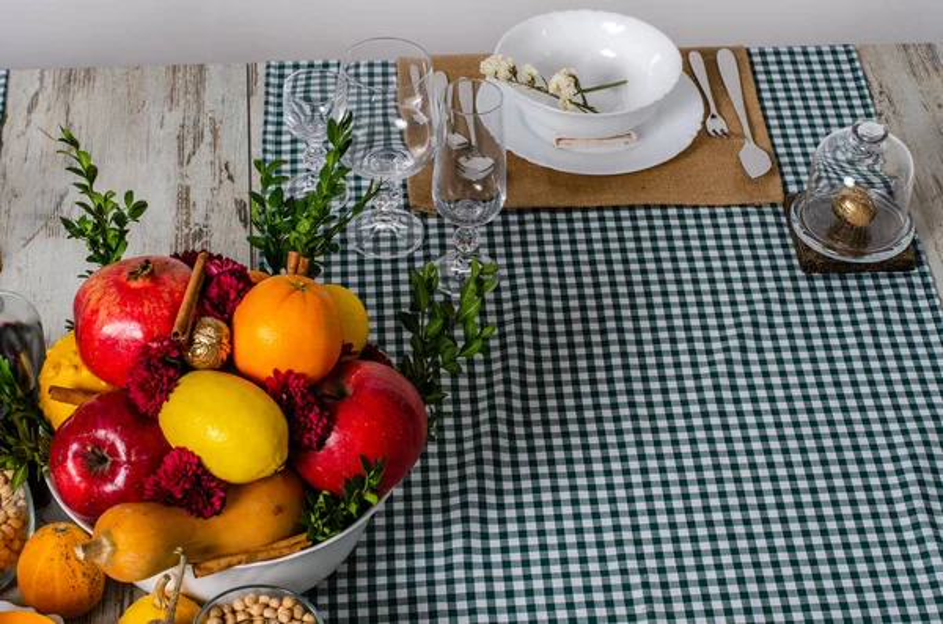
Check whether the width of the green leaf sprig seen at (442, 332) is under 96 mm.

Yes

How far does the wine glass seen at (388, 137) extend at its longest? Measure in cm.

Roughly 19.3 cm

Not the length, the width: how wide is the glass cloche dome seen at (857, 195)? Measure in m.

Roughly 0.098 m

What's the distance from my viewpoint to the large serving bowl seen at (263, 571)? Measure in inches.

Roughly 51.3 in

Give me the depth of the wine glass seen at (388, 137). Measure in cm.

Roughly 156.4 cm

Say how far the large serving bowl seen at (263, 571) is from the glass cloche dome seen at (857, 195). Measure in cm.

Roughly 68.6 cm

